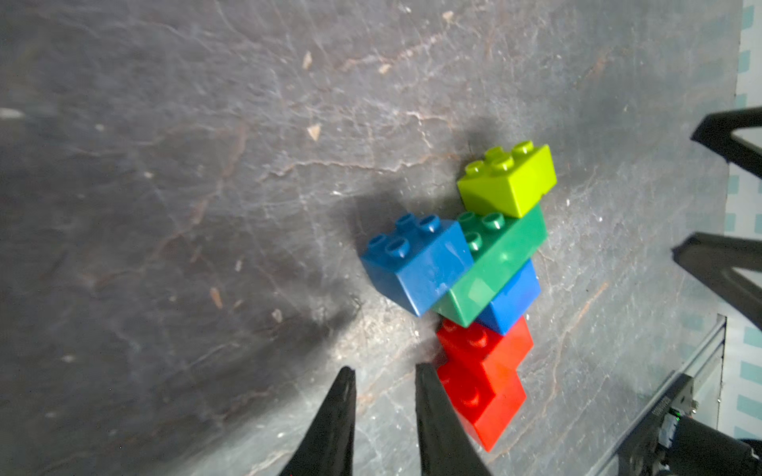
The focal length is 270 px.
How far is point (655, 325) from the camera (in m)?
0.303
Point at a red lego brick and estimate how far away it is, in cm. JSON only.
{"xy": [485, 409], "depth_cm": 12.3}
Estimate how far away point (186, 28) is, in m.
0.083
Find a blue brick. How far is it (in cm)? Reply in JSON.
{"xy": [520, 293], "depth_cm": 12.7}
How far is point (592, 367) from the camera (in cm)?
23.4
